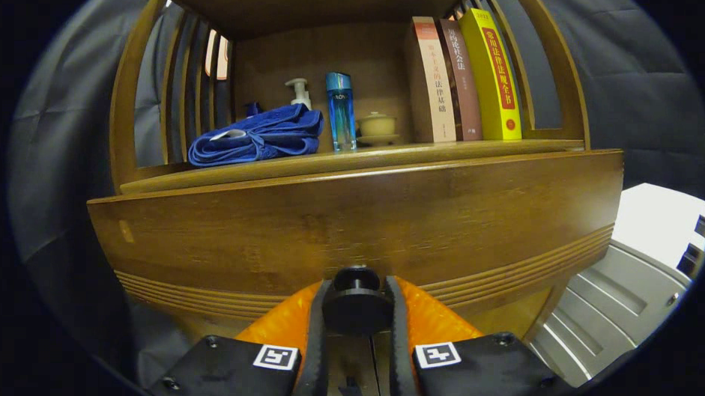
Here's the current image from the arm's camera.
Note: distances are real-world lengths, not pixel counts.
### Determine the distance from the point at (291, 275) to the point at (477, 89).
43.2 cm.

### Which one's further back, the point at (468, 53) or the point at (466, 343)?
The point at (468, 53).

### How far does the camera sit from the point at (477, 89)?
35.3 cm.

